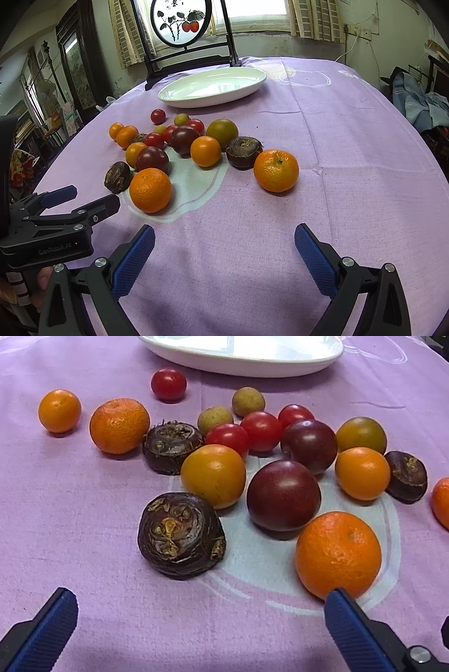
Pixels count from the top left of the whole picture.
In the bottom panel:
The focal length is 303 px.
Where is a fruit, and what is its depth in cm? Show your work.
Position in the image: (283, 496)
Edges: (254, 523), (309, 471)
Size in pixels = √((309 - 254)² + (523 - 471)²) = 76 px
Actual size ≈ 4.1 cm
Depth = focal length · actual size / size in pixels = 303 · 4.1 / 76 = 16.3 cm
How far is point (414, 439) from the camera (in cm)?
23.8
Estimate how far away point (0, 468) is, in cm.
20.4
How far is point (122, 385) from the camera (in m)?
0.277
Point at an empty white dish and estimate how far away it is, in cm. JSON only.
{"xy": [239, 341], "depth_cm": 34.8}
